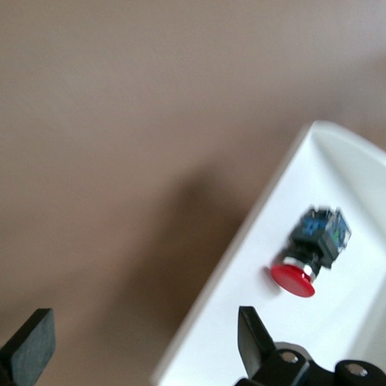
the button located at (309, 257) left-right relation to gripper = right
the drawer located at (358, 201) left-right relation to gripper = right
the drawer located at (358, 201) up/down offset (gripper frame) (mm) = up by 41
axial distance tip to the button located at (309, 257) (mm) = 128
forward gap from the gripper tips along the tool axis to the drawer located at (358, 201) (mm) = 182
